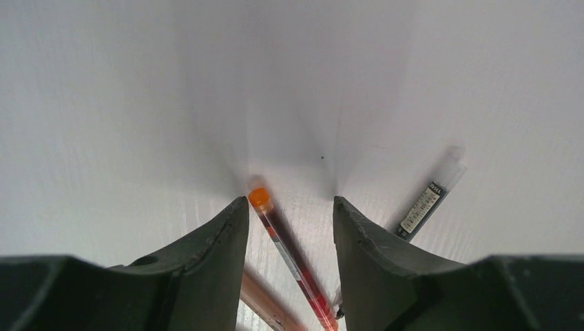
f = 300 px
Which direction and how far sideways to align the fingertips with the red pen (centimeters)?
left: 1.5 centimeters
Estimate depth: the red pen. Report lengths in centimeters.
14.7 centimeters
